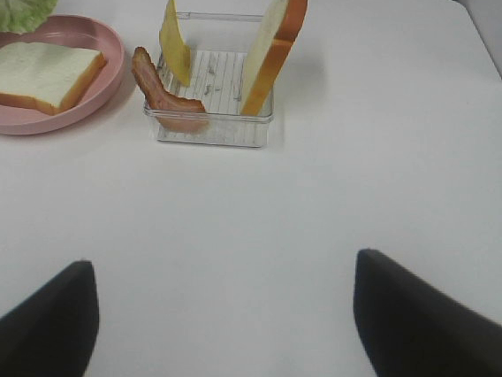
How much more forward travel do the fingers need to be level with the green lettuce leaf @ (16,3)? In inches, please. 15.6 in
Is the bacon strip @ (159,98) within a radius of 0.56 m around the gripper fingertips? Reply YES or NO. YES
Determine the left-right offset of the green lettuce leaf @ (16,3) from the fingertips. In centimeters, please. 20.1 cm to the left
